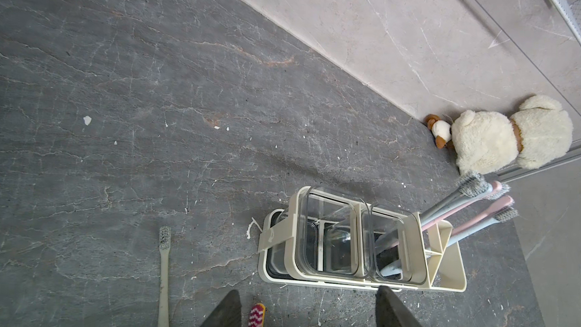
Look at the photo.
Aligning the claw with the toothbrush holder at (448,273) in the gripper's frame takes 180 mm right and 150 mm down.
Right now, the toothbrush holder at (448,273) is 276 mm from the gripper tips.
